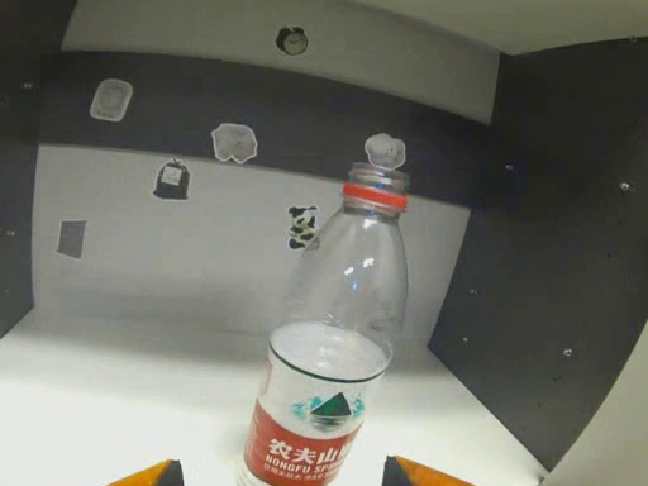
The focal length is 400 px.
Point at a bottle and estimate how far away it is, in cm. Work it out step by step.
Pixel: (330, 344)
Endpoints: (283, 321), (391, 358)
Size in the image = √((391 − 283)² + (358 − 321)²) = 114 px
Physical size ≈ 5.3 cm
Distance = focal length × physical size ÷ size in the image = 400 × 5.3 ÷ 114 = 18.6 cm
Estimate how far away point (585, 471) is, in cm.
20.1
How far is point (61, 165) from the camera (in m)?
0.360
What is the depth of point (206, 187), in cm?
39.4
